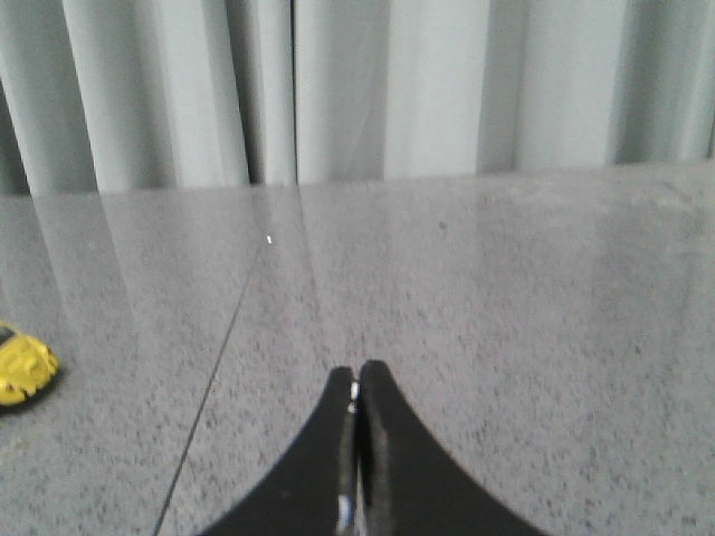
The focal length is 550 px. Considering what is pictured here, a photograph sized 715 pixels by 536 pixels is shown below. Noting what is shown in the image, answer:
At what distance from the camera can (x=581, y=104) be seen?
65.7cm

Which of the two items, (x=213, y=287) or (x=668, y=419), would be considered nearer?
(x=668, y=419)

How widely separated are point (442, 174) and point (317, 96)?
0.596 ft

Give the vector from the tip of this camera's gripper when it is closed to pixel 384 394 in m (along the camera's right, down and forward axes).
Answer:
(0.003, -0.007, -0.020)

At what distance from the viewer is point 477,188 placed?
63.0 cm

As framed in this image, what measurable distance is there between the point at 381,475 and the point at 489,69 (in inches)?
24.60

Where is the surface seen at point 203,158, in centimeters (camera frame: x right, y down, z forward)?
(-19.3, -12.0, 67.1)

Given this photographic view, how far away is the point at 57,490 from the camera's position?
0.23m

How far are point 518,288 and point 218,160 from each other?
42.6 cm

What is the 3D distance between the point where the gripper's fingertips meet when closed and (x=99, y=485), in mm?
173

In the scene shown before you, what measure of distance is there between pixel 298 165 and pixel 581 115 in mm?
347

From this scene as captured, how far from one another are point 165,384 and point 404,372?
5.13 inches

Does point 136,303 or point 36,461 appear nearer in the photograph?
point 36,461

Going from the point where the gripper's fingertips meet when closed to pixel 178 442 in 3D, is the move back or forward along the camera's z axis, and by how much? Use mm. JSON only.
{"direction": "forward", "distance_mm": 138}

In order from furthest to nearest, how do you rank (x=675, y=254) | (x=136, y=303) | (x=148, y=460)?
(x=675, y=254), (x=136, y=303), (x=148, y=460)

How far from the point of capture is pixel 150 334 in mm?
352

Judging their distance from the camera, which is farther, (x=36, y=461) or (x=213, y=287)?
(x=213, y=287)

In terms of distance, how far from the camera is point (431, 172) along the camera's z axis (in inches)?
27.07

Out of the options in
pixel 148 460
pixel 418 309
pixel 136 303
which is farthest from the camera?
pixel 136 303

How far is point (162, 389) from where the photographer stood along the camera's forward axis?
295mm

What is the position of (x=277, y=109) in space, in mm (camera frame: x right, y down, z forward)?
(-98, -170, 638)

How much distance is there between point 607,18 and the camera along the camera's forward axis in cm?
61.5

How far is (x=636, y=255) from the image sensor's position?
427 mm

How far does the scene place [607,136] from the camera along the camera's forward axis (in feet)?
2.19

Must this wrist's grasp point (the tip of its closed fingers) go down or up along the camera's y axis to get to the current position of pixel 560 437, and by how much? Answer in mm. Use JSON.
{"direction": "down", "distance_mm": 48}

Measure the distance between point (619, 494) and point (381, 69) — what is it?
0.54 m

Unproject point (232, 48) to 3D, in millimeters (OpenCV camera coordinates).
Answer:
(-148, -238, 631)
